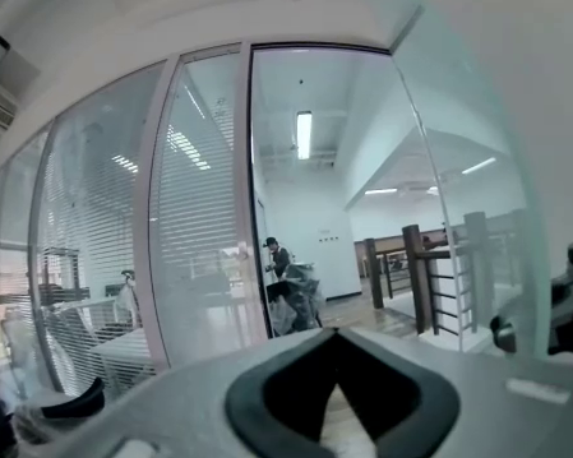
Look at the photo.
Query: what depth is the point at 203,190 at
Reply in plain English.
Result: The depth is 0.70 meters.
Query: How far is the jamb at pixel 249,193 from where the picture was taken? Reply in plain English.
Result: The jamb at pixel 249,193 sits about 0.69 meters away.
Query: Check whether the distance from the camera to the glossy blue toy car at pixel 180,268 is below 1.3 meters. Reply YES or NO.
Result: There isn't a glossy blue toy car in this view.
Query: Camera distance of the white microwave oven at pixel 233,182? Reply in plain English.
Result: I can't see the white microwave oven here.
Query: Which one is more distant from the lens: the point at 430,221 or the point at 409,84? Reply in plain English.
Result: Farther: the point at 430,221
